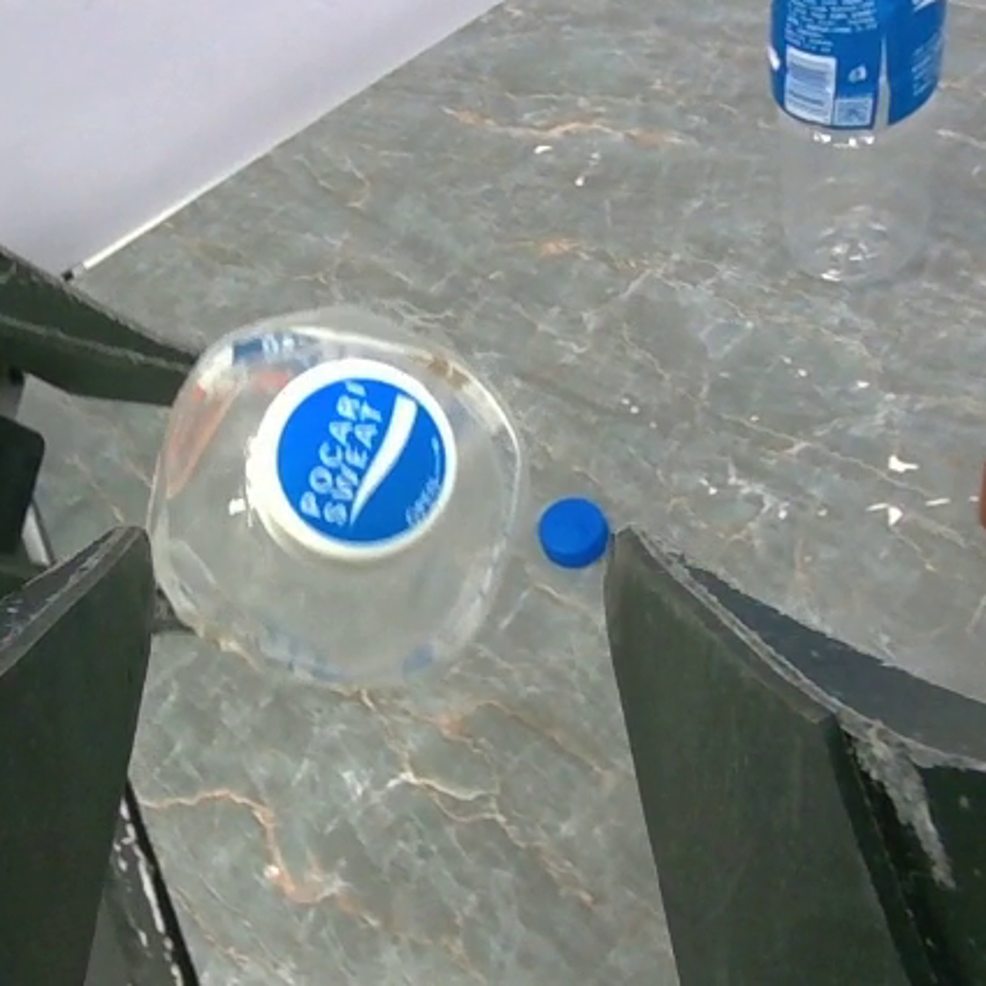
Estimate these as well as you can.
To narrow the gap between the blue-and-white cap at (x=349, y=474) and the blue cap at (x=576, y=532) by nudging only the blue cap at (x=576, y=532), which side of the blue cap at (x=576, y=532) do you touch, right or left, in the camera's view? right
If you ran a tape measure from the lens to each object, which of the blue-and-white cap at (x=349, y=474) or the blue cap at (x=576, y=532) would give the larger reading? the blue cap
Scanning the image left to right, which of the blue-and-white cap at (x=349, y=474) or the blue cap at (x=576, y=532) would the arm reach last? the blue cap
